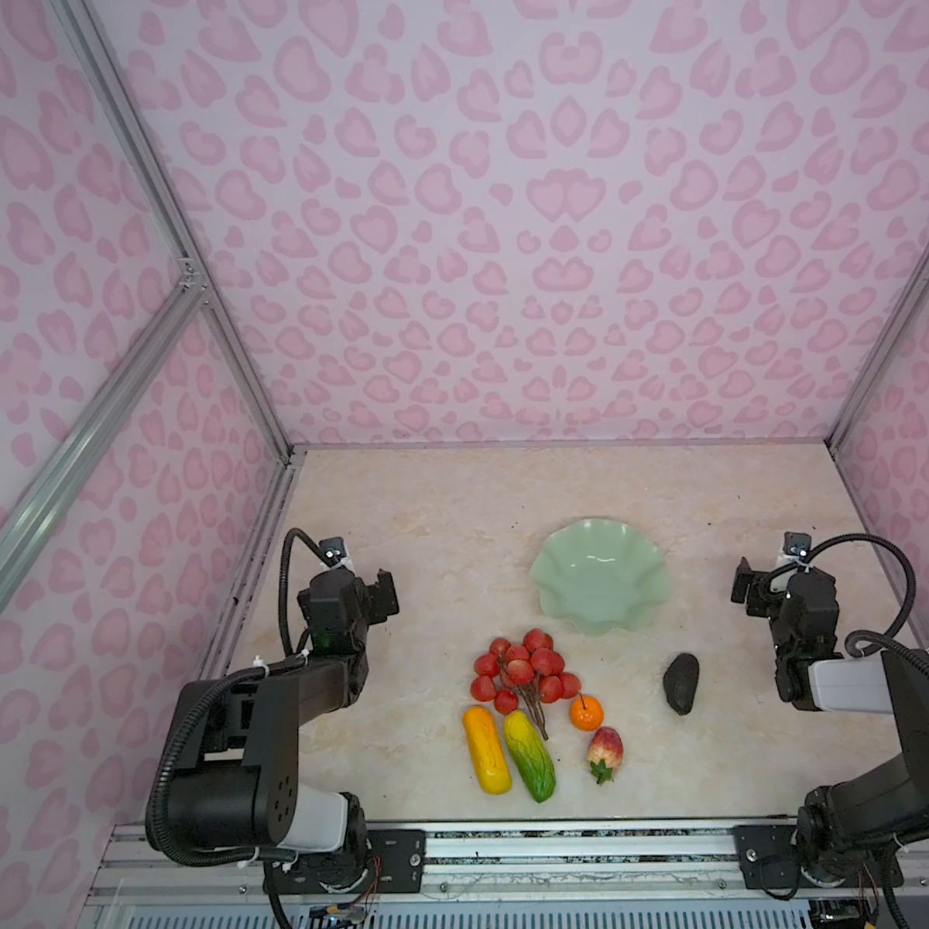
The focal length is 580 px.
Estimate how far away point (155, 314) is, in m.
0.866
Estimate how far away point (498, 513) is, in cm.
112.5
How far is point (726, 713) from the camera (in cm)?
87.1
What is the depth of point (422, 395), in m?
1.175
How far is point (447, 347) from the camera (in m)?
1.094
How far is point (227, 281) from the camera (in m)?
0.981
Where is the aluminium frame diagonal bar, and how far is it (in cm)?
(187, 290), 91.4 cm
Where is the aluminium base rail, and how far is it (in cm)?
(402, 876), 73.6 cm
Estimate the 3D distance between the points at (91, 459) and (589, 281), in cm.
76.9
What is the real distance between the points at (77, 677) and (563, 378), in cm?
89.1
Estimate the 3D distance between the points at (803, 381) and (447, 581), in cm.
79.8
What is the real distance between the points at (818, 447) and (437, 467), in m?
0.816
